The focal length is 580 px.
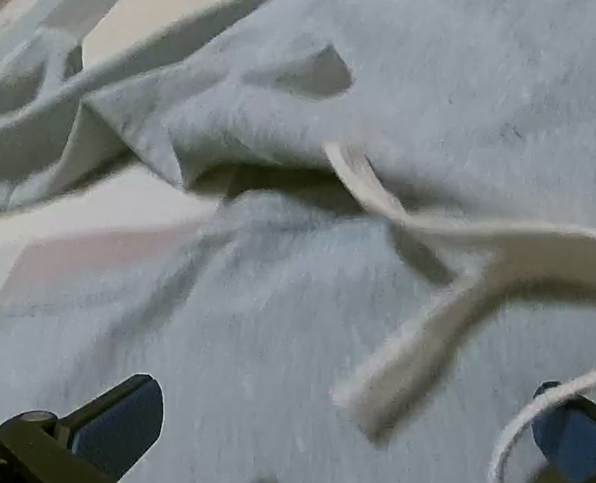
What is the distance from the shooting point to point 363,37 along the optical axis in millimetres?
303

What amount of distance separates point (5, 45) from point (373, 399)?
93.5 centimetres

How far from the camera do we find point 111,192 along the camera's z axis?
1.095ft

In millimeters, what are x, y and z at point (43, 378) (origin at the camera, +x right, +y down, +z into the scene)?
(-122, 64, 251)

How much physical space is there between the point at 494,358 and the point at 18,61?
44.9 cm

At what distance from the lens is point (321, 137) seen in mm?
217

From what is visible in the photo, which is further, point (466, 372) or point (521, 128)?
point (521, 128)

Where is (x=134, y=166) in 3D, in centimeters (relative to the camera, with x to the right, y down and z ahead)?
(-10.0, -4.5, 34.1)

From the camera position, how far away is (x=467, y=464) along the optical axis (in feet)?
0.460

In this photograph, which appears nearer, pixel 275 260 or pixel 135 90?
pixel 275 260

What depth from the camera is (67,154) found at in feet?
1.196

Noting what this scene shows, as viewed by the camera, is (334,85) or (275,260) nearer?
(275,260)

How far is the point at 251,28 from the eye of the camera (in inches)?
15.42

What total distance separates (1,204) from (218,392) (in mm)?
277

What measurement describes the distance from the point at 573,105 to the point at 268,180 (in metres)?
0.132

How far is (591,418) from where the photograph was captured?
0.094 m

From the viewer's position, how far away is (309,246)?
0.712 ft
